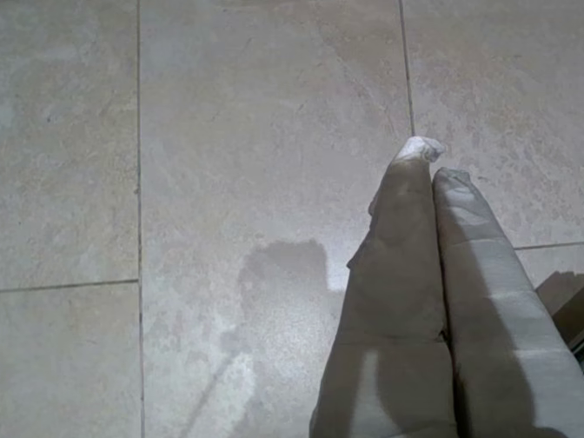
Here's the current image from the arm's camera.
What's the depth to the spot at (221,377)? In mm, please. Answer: 685 mm.
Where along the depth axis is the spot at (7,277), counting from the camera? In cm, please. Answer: Roughly 73.6 cm from the viewpoint.
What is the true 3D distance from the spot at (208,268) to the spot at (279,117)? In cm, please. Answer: Best guess: 20.7 cm.
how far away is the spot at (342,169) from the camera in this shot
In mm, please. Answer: 707 mm, roughly.
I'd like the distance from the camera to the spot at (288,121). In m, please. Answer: Maybe 0.725 m.
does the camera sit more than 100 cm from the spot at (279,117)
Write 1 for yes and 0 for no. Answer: 0
